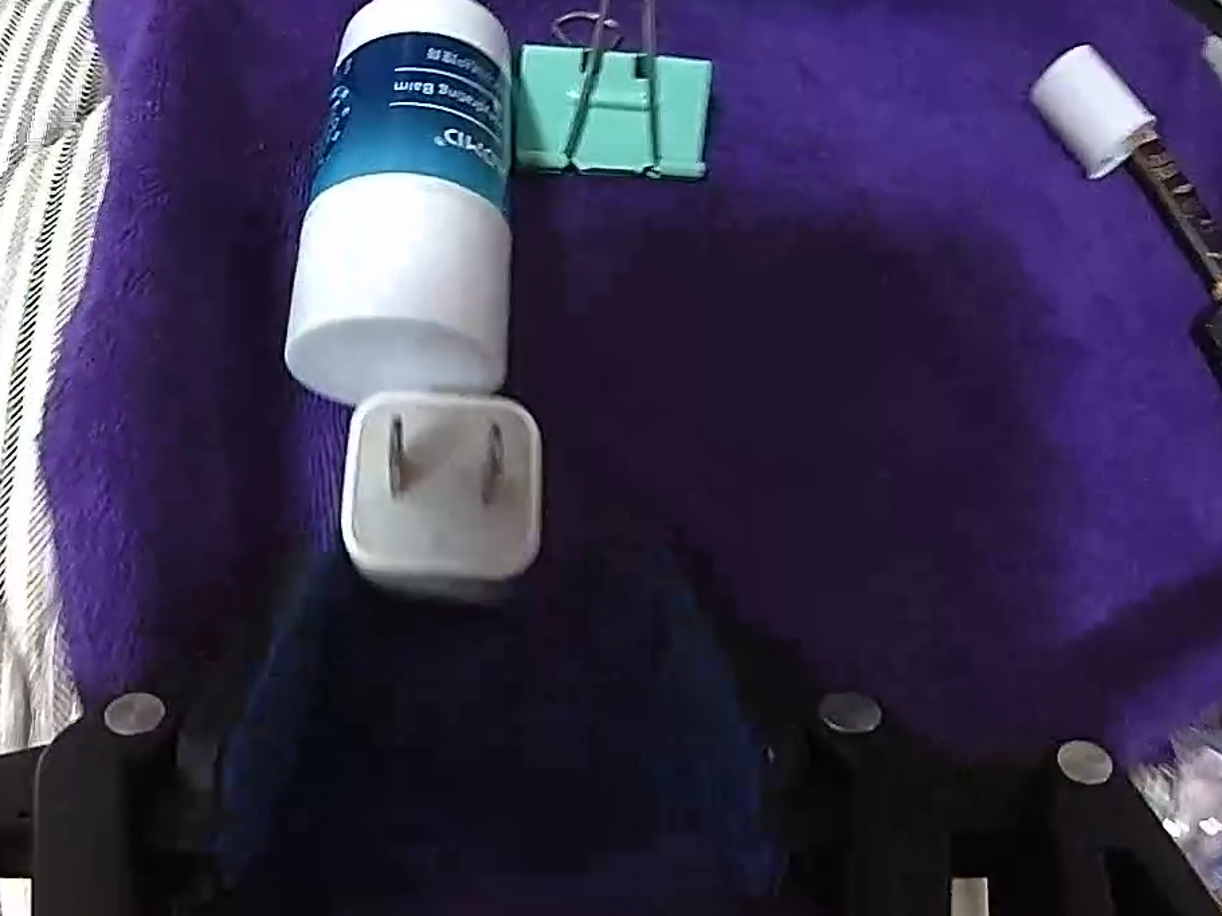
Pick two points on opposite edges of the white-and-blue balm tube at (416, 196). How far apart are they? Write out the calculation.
True span ≈ 3.2 cm
Opposite edges: (310, 192), (506, 201)
Span in the image = √((506 - 310)² + (201 - 192)²) = 196 px
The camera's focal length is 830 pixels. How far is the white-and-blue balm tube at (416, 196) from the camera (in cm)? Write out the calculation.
Distance from the camera = focal length · true span / span in the image = 830 · 3.2 / 196 = 13.6 cm
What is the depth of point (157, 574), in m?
0.102
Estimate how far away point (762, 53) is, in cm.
20.2
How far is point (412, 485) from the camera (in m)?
0.114
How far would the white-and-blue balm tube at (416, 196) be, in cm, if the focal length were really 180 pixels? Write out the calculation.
Distance from the camera = focal length · true span / span in the image = 180 · 3.2 / 196 = 2.9 cm
